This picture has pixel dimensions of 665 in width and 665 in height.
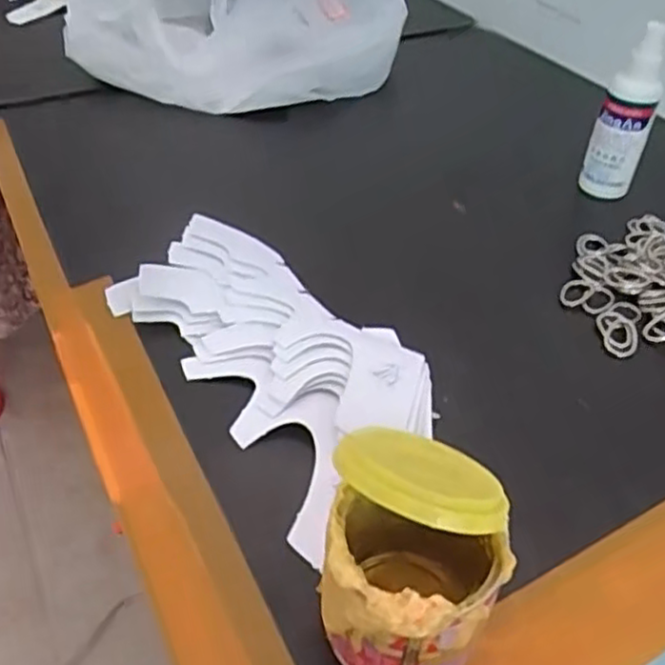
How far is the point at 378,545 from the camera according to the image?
0.307 meters

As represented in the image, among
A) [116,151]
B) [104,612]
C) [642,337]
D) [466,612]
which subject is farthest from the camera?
[104,612]

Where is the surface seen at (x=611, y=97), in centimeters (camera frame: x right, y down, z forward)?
(20.9, -17.6, 52.3)

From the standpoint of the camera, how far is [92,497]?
1.142 metres

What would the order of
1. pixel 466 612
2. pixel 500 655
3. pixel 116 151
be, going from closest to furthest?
pixel 466 612
pixel 500 655
pixel 116 151

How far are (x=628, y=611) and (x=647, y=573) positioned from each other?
24 mm

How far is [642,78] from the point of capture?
1.667 feet

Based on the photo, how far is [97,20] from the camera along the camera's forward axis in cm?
68.2

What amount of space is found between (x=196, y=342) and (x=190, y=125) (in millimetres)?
329

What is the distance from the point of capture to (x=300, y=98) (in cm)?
65.4

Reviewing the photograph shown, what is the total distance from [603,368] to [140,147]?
0.496 metres

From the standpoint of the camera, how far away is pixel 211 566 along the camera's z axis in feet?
1.089

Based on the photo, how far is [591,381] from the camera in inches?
16.75

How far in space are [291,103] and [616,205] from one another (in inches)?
12.00

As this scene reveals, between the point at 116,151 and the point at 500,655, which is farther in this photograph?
the point at 116,151

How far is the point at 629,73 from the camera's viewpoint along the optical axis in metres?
0.509

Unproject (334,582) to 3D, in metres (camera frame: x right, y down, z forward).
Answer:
(0.001, 0.088, 0.247)

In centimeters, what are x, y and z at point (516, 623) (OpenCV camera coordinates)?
(8.0, 12.7, 30.8)

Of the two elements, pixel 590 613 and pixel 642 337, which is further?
pixel 642 337

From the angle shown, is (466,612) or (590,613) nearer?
(466,612)

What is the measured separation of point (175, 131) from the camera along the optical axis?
67.8cm

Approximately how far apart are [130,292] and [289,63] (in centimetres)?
32.5

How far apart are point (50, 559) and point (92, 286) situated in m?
0.769
